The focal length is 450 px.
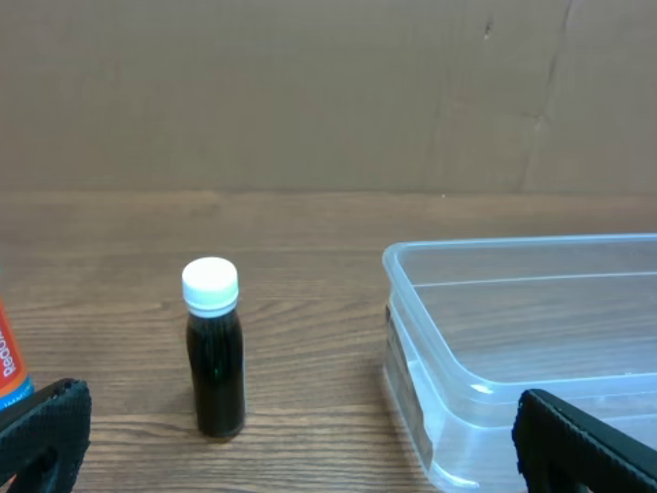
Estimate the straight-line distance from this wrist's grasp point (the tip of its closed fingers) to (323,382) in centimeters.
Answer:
23.5

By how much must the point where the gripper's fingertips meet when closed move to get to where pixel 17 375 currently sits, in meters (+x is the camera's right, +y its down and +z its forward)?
(-0.145, 0.029, 0.111)

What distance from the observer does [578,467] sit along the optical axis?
0.078 meters

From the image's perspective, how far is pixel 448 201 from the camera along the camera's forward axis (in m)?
0.624

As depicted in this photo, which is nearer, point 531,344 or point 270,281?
point 531,344

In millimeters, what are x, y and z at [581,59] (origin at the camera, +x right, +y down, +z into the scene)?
(327, -243, 593)

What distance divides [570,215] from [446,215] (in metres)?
0.172

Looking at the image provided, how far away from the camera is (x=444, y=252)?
0.309 meters

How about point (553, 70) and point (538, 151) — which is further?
point (538, 151)

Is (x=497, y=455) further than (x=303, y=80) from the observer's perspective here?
No

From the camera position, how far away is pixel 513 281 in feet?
1.112

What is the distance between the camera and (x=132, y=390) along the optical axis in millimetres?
300

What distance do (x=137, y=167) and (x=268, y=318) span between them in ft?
1.083

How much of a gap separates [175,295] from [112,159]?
0.275 metres

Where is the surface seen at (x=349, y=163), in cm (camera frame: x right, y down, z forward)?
(2.8, -11.4, 61.7)

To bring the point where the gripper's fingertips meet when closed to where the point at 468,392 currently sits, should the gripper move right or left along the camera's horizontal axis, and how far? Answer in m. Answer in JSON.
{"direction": "right", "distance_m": 0.069}

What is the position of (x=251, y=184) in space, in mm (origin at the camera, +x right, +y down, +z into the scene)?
(-108, -86, 611)

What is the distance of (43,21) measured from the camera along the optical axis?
0.484 m

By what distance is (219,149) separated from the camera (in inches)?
22.94

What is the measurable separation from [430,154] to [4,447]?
613mm

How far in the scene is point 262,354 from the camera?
343 millimetres

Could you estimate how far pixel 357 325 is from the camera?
0.382 metres

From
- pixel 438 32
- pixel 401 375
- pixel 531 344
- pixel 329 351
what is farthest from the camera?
pixel 438 32

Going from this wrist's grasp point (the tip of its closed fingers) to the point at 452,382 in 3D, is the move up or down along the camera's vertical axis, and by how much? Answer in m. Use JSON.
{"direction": "down", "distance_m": 0.028}

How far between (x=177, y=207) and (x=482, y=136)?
42.2 cm

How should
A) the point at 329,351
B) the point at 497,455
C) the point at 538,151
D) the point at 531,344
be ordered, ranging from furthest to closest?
the point at 538,151 → the point at 531,344 → the point at 329,351 → the point at 497,455

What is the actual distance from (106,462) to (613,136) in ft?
2.374
